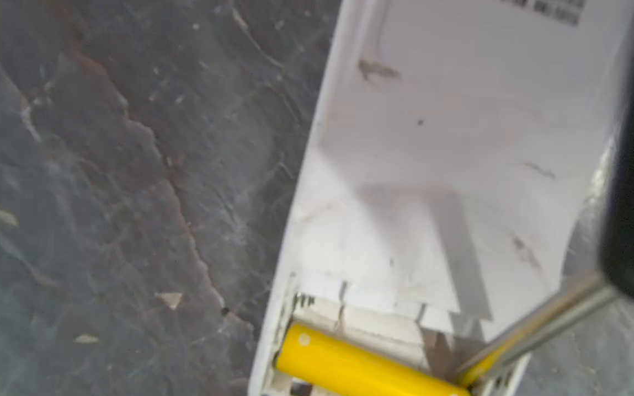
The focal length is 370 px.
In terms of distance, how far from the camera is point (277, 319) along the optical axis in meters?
0.079

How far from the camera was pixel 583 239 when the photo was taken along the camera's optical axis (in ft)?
0.266

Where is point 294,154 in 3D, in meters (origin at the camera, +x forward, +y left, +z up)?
(0.089, 0.004, 0.010)

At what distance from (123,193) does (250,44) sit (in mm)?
44

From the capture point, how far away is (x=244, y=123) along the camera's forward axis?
89 mm

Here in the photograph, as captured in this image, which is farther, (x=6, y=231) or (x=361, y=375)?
(x=6, y=231)

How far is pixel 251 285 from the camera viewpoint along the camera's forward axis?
0.314 ft

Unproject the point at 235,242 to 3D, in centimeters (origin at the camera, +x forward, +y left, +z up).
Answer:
(9.4, 1.9, -1.0)

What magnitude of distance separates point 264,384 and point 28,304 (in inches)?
2.55

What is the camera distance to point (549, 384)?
0.289 ft

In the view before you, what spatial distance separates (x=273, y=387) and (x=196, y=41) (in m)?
0.073

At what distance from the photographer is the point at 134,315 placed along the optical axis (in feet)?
0.333

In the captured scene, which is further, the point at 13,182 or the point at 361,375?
the point at 13,182

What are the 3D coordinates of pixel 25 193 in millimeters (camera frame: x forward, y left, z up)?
(100, 67, 1)

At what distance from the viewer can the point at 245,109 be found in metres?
0.089

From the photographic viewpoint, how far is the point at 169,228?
0.096 meters

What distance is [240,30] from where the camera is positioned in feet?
0.282

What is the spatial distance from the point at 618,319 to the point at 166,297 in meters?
0.114

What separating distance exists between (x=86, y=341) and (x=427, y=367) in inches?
3.37

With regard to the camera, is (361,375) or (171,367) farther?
(171,367)
